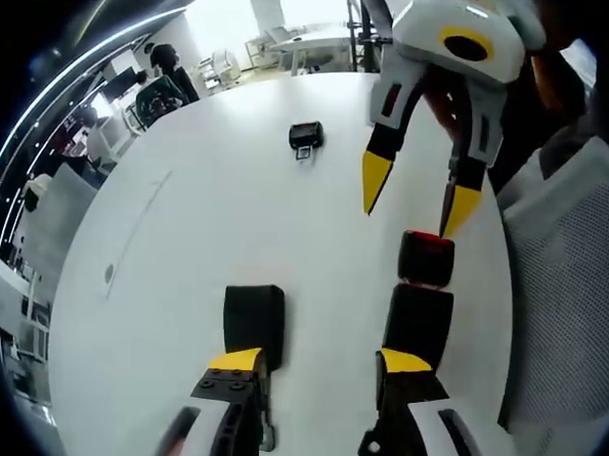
The estimated depth of the point at (346, 413) from the camera is 0.127 m.
The vector from the point at (206, 299) to the point at (162, 176) has a length of 0.313 m.
Between the point at (206, 299) and the point at (214, 174), the object deeper in the scene is the point at (214, 174).
Relative to the camera, the point at (437, 132) sits at a depth of 0.281 m.
